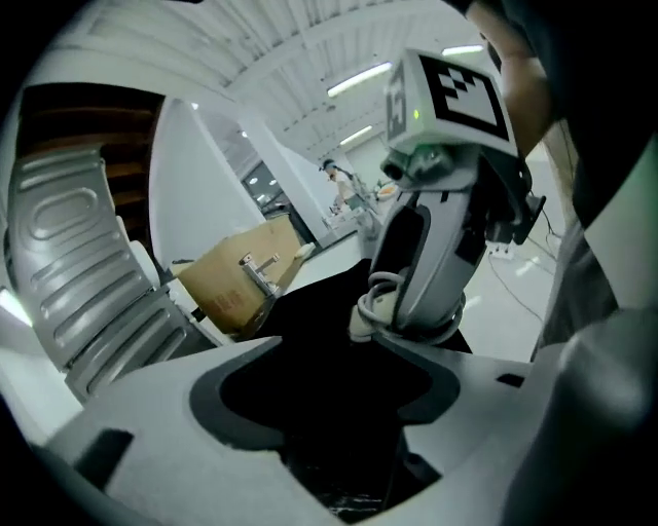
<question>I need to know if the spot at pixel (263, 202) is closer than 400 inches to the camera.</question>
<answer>yes</answer>
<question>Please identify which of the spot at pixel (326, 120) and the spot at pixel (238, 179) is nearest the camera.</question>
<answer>the spot at pixel (238, 179)</answer>
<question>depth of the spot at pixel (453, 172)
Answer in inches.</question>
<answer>3.2 inches</answer>
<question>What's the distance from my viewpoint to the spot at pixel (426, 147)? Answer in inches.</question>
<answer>3.7 inches</answer>
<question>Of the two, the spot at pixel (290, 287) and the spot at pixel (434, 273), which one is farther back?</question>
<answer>the spot at pixel (290, 287)</answer>
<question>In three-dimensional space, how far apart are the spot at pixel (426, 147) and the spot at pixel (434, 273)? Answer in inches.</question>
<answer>3.9 inches</answer>
